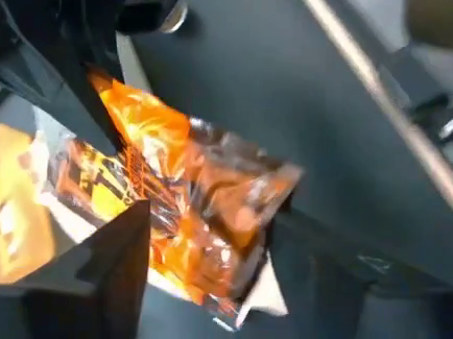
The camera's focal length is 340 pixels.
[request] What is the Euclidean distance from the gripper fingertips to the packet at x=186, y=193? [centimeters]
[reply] The gap is 1.3 cm.
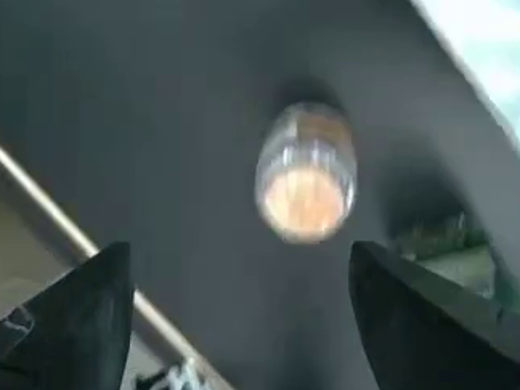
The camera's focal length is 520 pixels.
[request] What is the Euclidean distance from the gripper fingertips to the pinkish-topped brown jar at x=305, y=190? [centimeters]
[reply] The gap is 8.8 cm.
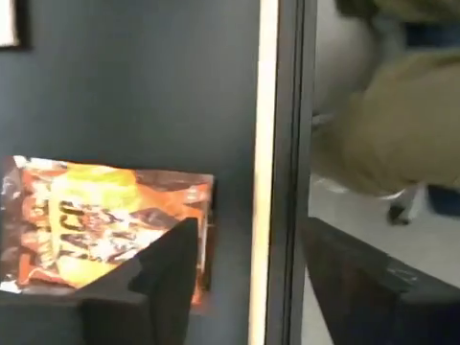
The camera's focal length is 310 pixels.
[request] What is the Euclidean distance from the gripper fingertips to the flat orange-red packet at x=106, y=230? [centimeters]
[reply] The gap is 8.8 cm.
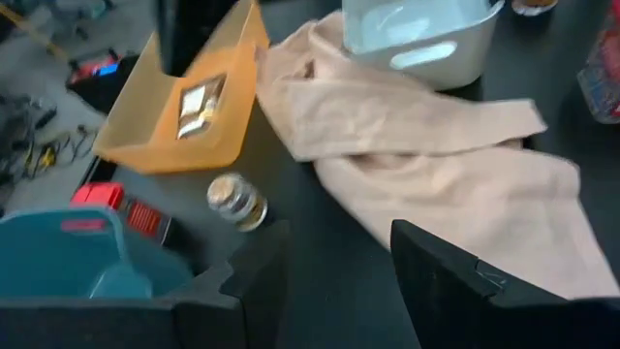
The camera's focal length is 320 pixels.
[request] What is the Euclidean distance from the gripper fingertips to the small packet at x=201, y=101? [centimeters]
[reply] The gap is 41.1 cm.
